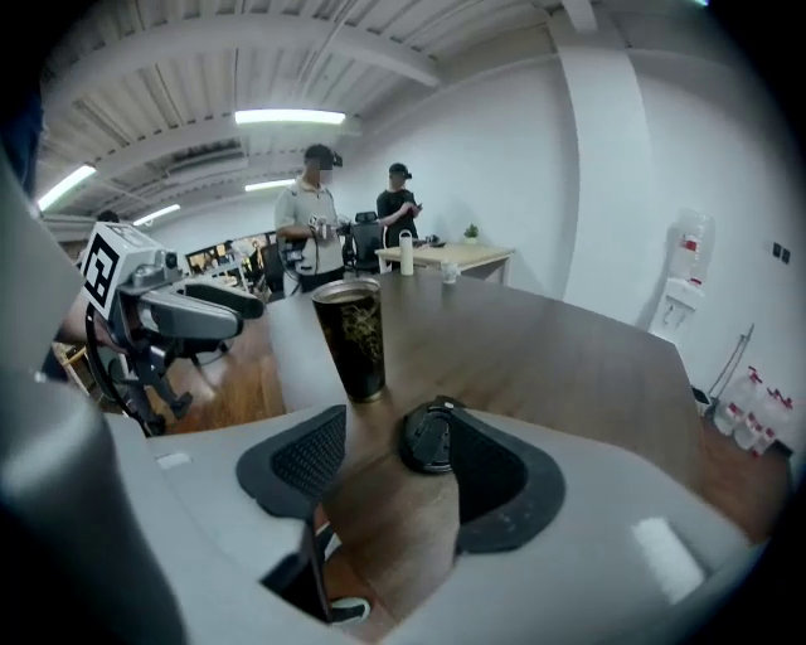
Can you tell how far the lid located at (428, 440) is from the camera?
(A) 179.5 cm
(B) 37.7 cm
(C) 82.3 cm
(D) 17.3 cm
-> (D)
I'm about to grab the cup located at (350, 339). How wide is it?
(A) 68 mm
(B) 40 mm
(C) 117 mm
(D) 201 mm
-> (A)
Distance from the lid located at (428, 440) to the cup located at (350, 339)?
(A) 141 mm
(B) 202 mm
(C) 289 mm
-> (A)
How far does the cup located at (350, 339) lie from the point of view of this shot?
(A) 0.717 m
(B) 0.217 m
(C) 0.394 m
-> (B)
